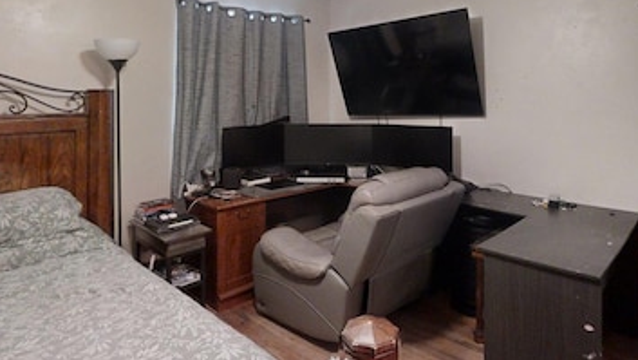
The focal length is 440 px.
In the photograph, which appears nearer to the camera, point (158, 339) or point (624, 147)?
point (158, 339)

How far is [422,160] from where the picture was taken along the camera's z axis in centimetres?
326

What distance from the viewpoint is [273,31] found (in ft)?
11.8

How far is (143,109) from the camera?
3.04 metres

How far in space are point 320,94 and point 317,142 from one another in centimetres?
68

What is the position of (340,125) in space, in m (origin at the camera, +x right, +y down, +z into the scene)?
(0.19, -0.46, 3.59)

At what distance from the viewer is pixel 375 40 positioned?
135 inches

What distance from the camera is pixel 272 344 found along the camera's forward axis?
8.53 feet

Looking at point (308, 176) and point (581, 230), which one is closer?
point (581, 230)

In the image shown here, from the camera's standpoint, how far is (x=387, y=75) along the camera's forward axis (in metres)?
3.47

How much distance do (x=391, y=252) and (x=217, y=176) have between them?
159 centimetres

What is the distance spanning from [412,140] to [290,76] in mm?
1240

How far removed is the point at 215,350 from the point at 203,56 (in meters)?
2.40

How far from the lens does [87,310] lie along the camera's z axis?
1648 millimetres

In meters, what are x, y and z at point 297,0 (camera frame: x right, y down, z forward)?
(-0.18, -1.62, 3.83)

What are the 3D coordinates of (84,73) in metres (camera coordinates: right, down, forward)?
(-1.46, -0.68, 2.78)

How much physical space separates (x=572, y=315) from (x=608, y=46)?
5.61 ft

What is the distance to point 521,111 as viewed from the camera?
9.58 feet

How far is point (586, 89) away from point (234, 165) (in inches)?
97.8

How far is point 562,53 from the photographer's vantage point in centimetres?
267

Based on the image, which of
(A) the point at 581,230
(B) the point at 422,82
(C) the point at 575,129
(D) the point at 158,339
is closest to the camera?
(D) the point at 158,339

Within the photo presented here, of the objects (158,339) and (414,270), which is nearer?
(158,339)

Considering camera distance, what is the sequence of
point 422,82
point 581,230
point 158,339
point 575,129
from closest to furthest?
point 158,339 → point 581,230 → point 575,129 → point 422,82
